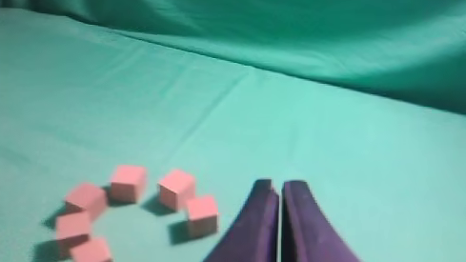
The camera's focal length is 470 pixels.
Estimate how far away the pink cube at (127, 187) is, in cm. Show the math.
Actual span ≈ 3.9 cm
Endpoints: (126, 201), (130, 165)
Span in pixels = √((130 - 126)² + (201 - 165)²) = 36 px
Depth = focal length · actual span / span in pixels = 470 · 3.9 / 36 = 50.9 cm
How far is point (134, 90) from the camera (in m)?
0.74
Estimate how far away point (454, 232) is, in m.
0.51
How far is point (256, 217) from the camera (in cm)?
9.5
